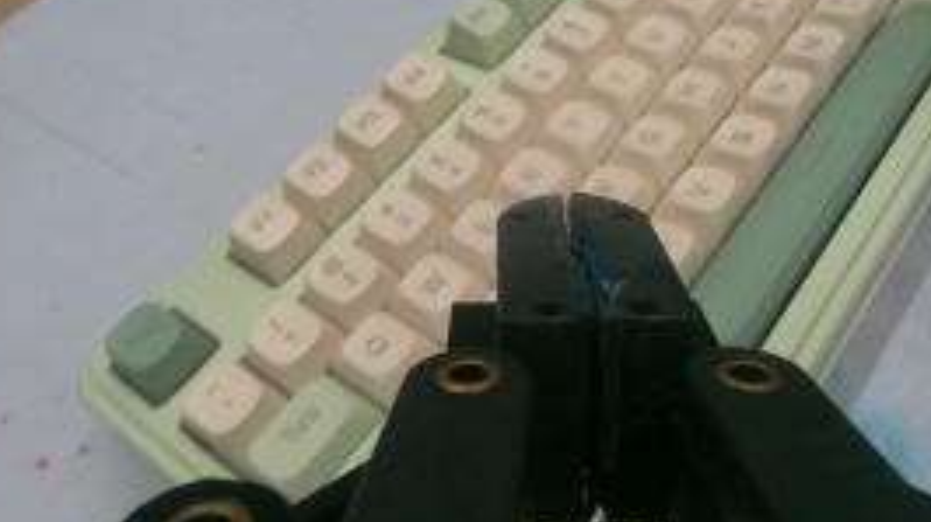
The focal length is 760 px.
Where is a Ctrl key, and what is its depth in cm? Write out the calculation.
Location: (162, 348)
Edges: (121, 319), (186, 376)
Apparent size = √((186 - 121)² + (376 - 319)²) = 86 px
True size ≈ 2.0 cm
Distance from the camera = focal length · true size / apparent size = 760 · 2.0 / 86 = 17.7 cm
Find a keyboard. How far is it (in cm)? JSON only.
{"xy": [722, 61], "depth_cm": 19.6}
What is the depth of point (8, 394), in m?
0.22
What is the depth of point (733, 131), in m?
0.18
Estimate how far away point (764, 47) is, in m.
0.20
